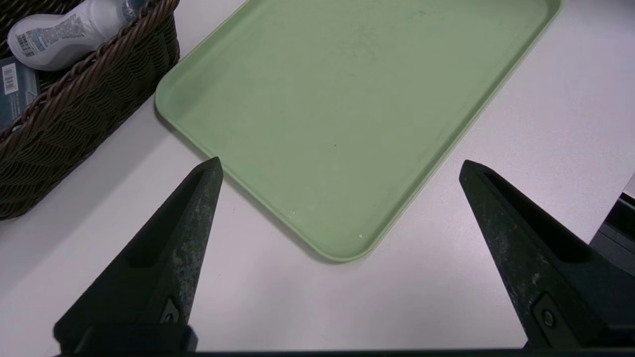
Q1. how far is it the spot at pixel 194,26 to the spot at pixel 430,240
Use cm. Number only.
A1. 34.3

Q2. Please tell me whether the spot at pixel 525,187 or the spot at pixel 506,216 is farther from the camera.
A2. spot at pixel 525,187

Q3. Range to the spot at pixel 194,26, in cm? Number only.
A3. 36.5

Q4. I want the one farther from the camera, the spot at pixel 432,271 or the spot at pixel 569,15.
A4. spot at pixel 569,15

